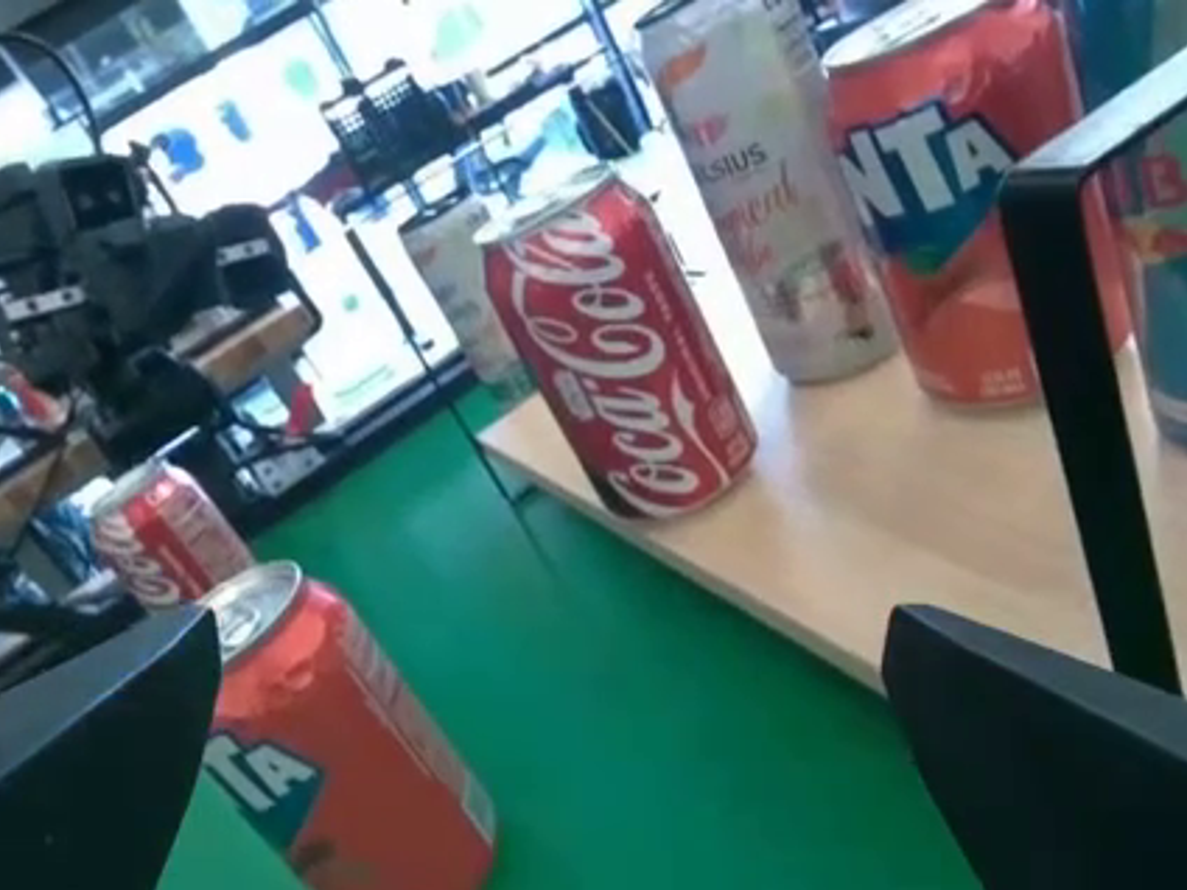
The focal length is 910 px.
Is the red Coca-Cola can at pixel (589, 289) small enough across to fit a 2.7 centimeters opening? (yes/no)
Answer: no
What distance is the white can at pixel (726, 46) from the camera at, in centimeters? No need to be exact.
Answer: 30
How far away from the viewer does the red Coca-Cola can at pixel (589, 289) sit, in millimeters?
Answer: 297
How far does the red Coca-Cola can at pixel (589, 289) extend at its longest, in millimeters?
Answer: 122
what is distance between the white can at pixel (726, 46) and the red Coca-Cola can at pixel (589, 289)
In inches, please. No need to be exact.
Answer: 4
